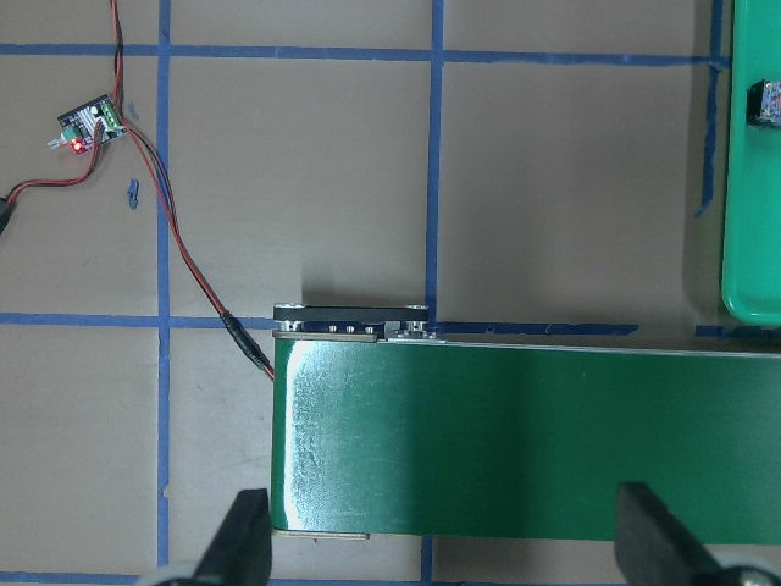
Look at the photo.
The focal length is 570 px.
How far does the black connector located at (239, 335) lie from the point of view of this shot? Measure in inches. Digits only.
19.8
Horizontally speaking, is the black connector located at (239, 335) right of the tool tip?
no
